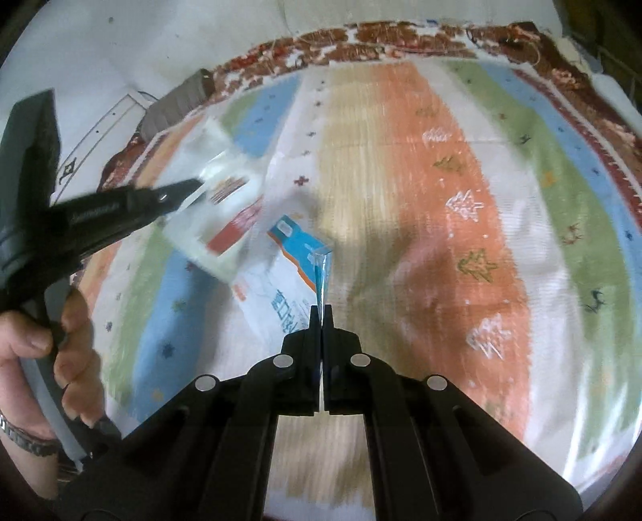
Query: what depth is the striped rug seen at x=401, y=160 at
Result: It's about 28.2 centimetres away.
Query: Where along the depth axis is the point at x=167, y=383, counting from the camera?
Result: Looks like 21.5 centimetres.
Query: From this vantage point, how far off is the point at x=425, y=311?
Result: The point at x=425, y=311 sits about 18.7 centimetres away.
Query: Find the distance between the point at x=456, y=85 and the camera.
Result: Estimated at 35.9 centimetres.
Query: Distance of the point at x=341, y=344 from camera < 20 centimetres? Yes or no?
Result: Yes
